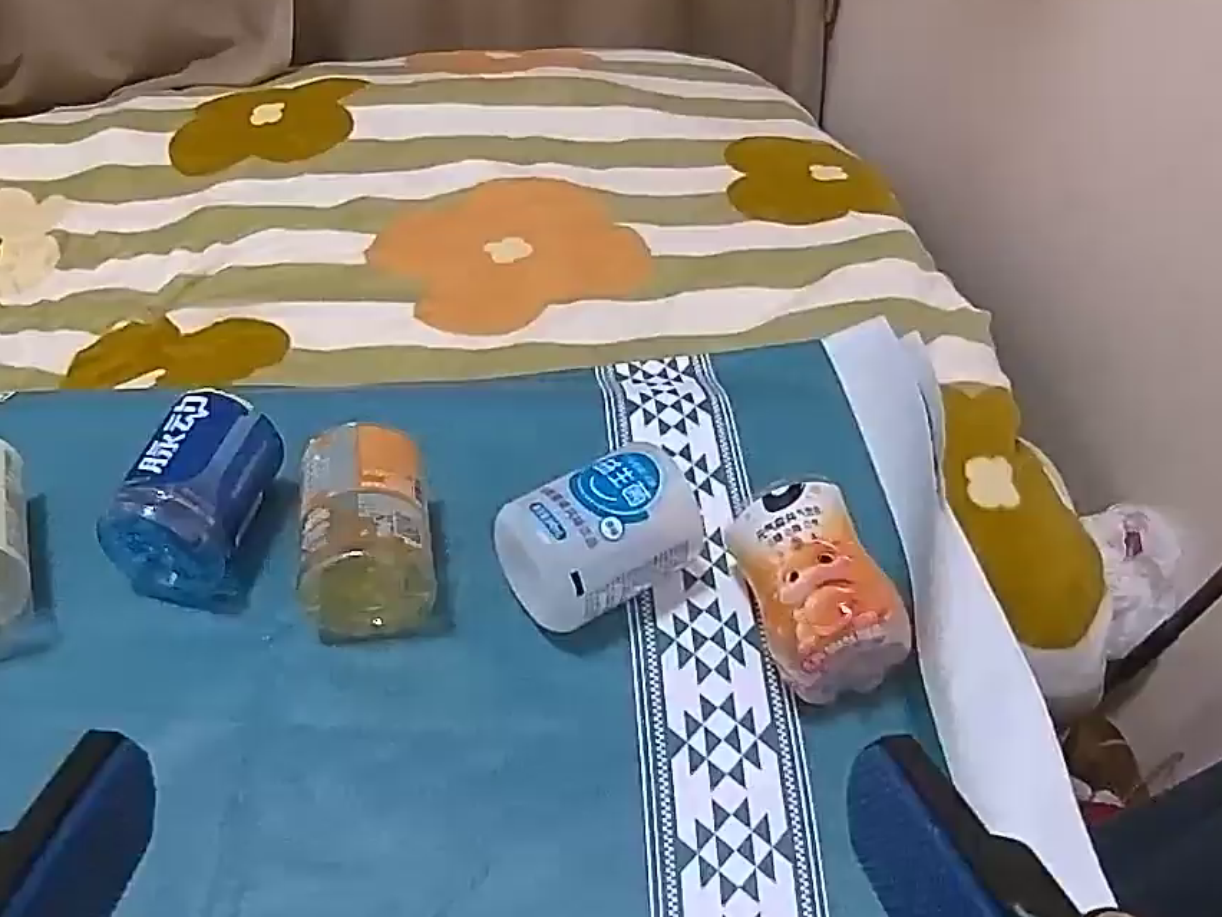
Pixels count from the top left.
Looking at this picture, how long is the orange-yellow cup at (366,530), in cm?
10

How much jaw opening does the orange-yellow cup at (366,530) require, in cm?
6

Distance, the orange cartoon cup at (821,604) to the blue cup at (191,491), in cm?
27

How far does the blue label at (620,484) sit from the orange-yellow cup at (366,530), in cm?
11

The blue cup at (191,491), length end to end, in cm?
10

